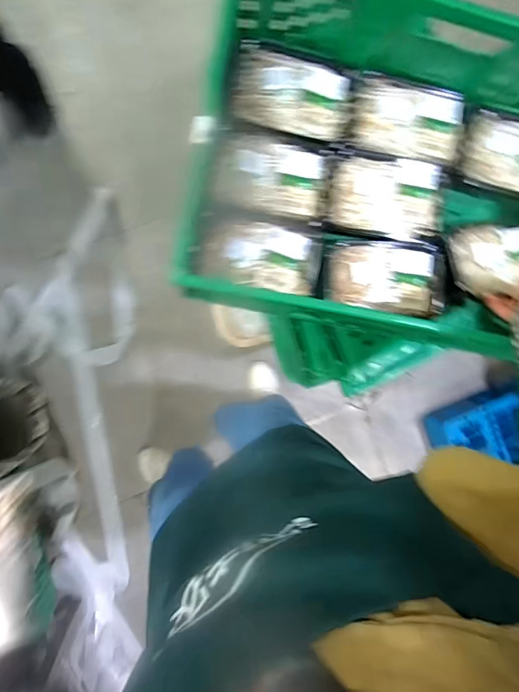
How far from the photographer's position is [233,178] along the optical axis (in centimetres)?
60.9

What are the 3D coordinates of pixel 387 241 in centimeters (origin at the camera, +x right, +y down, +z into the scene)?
(20.7, -16.9, 66.2)

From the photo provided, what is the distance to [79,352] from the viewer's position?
4.340 ft

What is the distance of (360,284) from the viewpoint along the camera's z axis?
0.641 m

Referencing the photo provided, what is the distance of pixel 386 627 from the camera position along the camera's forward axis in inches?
7.33

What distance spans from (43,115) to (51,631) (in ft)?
5.006

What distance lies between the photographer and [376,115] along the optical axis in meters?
0.645

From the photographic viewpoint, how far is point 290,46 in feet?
2.017

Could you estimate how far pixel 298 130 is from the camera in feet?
2.125

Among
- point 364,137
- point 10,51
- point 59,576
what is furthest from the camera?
point 59,576

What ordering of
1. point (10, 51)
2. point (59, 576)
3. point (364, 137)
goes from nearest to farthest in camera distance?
1. point (364, 137)
2. point (10, 51)
3. point (59, 576)

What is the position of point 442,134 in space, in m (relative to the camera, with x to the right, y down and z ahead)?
(0.293, -0.338, 0.657)

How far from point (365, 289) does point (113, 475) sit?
3.593ft

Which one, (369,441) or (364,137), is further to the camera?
(369,441)

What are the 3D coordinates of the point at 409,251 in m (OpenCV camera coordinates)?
(0.237, -0.149, 0.649)

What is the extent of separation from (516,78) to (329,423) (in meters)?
1.046

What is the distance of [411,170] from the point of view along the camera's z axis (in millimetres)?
649

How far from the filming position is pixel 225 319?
1.118 m

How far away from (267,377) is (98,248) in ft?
2.211

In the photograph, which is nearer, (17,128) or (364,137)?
(364,137)

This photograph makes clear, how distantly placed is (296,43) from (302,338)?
0.457 m

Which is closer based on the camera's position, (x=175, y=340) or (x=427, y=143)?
(x=427, y=143)

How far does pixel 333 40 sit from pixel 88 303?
3.336ft
